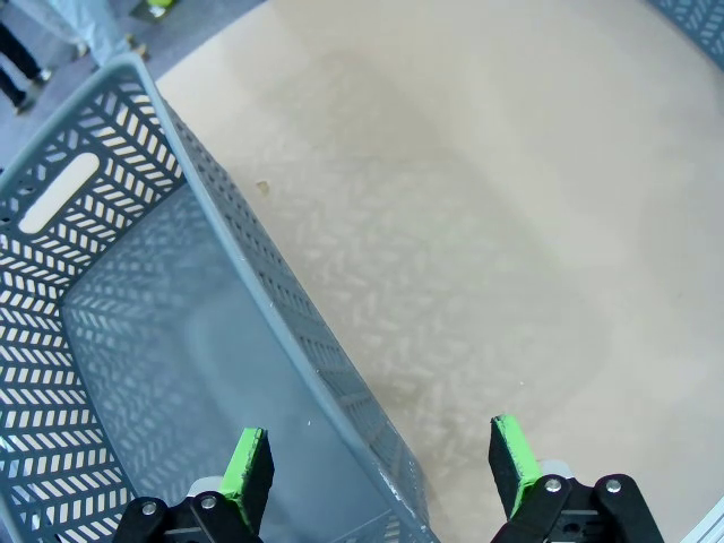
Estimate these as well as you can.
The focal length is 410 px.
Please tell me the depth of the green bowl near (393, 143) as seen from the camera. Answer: I can't see the green bowl here.
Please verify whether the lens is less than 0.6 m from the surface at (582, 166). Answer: yes
